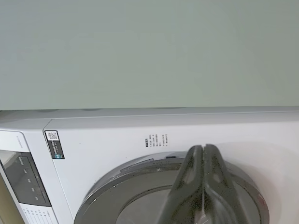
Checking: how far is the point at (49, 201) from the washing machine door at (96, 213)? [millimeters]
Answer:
Approximately 127 mm.
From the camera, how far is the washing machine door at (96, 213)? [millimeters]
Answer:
Approximately 566 mm.
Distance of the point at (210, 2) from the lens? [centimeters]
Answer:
Approximately 42.3 cm.
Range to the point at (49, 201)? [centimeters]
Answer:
Approximately 61.1 cm.
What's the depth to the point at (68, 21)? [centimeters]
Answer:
Approximately 45.4 cm.
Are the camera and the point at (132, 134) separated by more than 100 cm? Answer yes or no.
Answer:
No.
